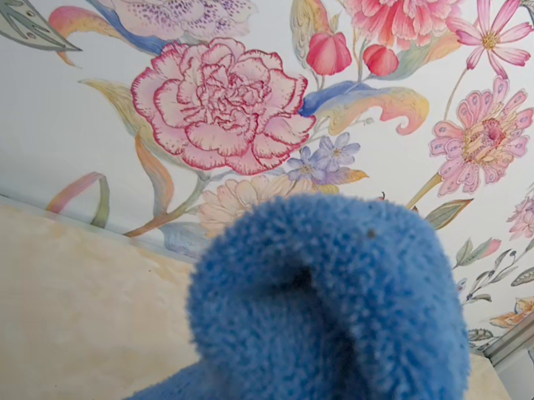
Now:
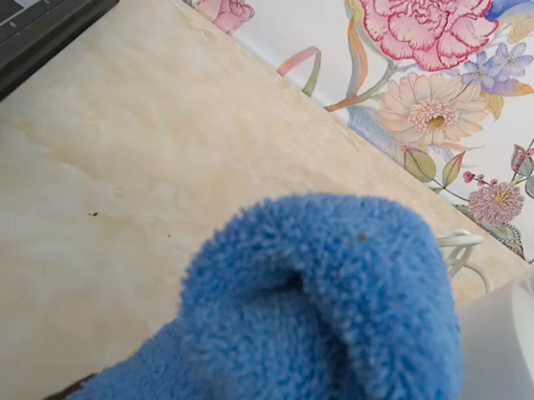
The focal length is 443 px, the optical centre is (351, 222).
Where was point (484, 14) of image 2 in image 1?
[297, 111]
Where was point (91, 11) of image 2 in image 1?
out of view
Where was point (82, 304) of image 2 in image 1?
out of view
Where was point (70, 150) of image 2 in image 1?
out of view
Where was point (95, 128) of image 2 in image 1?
out of view
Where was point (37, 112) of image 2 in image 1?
out of view
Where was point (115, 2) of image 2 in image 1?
out of view
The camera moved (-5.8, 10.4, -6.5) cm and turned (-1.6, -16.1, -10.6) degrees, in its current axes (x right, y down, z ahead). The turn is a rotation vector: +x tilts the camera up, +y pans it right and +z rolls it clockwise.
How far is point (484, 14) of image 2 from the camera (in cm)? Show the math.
Match in image 1: (297, 111)
Lens distortion: small, but non-square pixels can throw off triangulation
Estimated depth ≈ 48.3 cm
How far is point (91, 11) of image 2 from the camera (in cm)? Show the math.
Match in image 1: out of view, so can't triangulate
Estimated depth ≈ 34.1 cm
